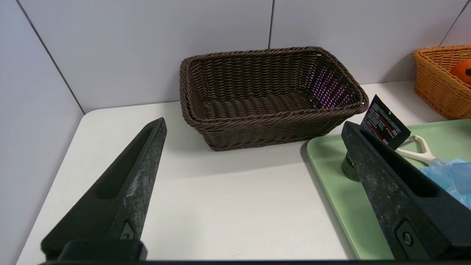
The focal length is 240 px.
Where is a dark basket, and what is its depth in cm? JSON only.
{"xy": [269, 96], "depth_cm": 52.4}
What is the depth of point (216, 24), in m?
0.428
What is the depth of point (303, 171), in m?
0.395
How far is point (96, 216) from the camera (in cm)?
6.6
